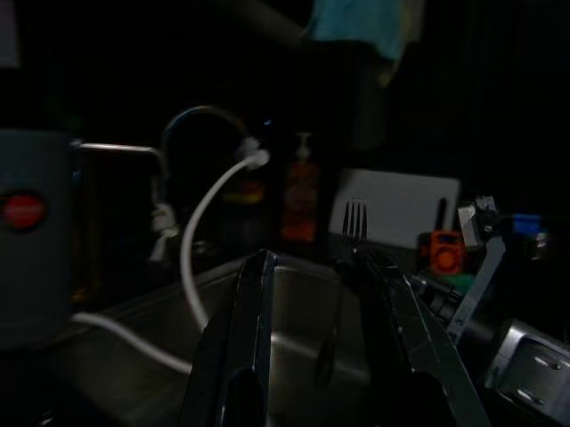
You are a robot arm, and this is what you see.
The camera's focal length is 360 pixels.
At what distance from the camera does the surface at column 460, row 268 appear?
Measured from the camera, the surface at column 460, row 268 is 71.4 cm away.

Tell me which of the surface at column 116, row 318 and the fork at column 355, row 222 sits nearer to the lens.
Measured from the camera, the closer of the surface at column 116, row 318 and the fork at column 355, row 222 is the surface at column 116, row 318.

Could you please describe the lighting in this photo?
Very dark and underexposed

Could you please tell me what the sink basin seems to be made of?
Metal, likely stainless steel

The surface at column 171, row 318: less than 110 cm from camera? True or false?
True

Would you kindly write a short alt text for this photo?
A robot gripper reaches over a sink with a white hose, with a fork upright near its fingers.

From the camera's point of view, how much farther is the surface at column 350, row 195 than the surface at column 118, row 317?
Along the optical axis, the surface at column 350, row 195 is offset behind the surface at column 118, row 317 by 47.3 cm.

